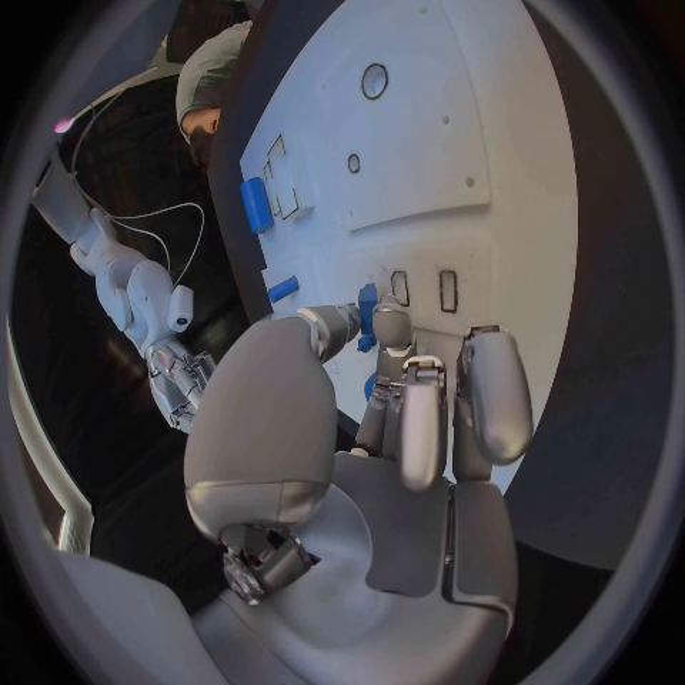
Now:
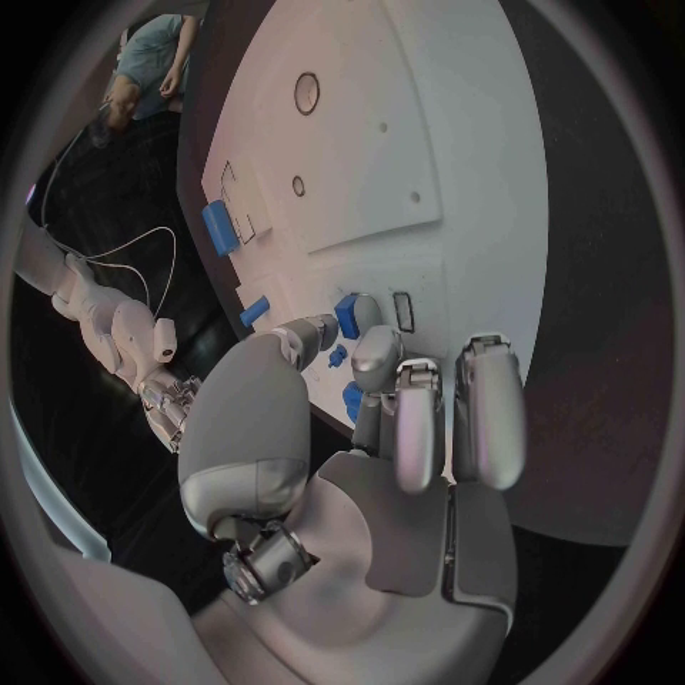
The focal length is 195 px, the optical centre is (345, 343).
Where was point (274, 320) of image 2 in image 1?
[301, 301]
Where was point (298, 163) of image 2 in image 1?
[357, 142]
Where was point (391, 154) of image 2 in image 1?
[450, 143]
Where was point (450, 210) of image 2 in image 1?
[497, 198]
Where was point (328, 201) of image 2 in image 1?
[384, 179]
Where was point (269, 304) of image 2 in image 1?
[298, 285]
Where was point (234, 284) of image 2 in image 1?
[260, 267]
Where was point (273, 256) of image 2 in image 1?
[310, 235]
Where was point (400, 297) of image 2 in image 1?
[446, 275]
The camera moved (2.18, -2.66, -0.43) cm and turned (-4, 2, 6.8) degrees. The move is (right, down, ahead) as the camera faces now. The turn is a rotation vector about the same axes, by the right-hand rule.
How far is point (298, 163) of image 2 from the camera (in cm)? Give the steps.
In image 1: (357, 142)
Lens distortion: too large to triangulate
Estimated depth ~ 11.0 cm
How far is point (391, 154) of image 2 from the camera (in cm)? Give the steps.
In image 1: (450, 143)
Lens distortion: too large to triangulate
Estimated depth ~ 7.6 cm
